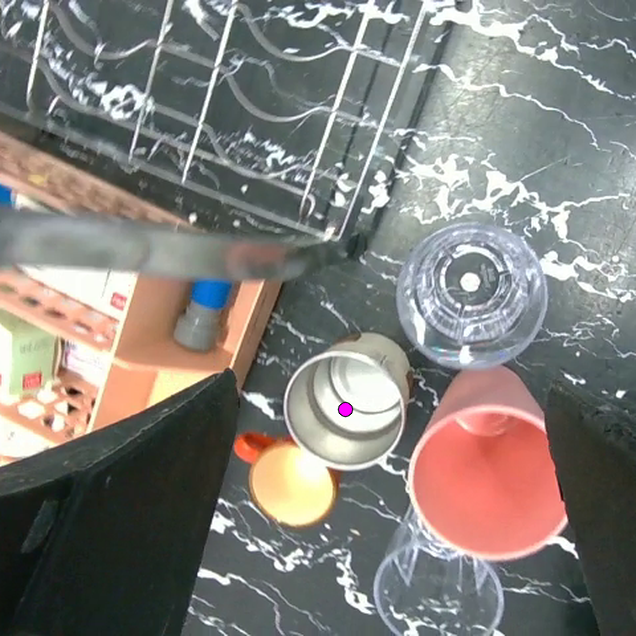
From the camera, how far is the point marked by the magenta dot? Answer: 15.8 in
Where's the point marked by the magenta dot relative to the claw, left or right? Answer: left
